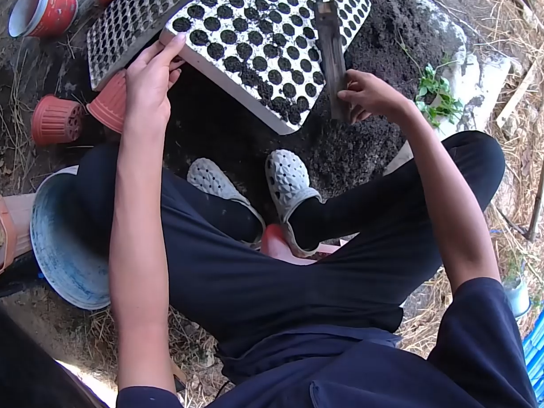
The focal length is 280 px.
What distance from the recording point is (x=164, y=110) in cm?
30.7

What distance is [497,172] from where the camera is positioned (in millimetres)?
362

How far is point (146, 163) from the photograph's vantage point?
29.3 centimetres

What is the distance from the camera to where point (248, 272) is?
1.320 ft

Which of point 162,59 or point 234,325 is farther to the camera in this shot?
point 234,325

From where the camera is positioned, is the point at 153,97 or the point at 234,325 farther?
the point at 234,325

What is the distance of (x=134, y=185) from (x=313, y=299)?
0.319 meters

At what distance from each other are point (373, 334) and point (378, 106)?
14.87 inches

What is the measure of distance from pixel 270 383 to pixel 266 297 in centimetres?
15.5

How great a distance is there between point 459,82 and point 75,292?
4.039 ft

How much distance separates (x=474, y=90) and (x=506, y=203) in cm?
45.2

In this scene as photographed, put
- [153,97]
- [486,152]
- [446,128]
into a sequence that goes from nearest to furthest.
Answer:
[153,97] < [486,152] < [446,128]

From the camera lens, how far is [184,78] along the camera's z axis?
69.3cm

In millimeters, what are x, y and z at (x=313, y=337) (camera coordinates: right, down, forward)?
(63, 213, 401)

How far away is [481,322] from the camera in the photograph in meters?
0.208

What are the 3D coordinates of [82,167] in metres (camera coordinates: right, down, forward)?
(-0.604, -0.130, 0.714)

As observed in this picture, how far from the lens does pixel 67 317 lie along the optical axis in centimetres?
78.4

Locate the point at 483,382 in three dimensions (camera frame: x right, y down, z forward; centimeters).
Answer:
(19.6, 16.6, 15.9)

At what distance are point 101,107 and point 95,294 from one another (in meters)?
0.471

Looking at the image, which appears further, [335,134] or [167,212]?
[335,134]

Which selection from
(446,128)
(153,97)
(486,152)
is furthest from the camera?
(446,128)

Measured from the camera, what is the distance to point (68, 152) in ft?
2.336

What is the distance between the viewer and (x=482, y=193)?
37.0 centimetres
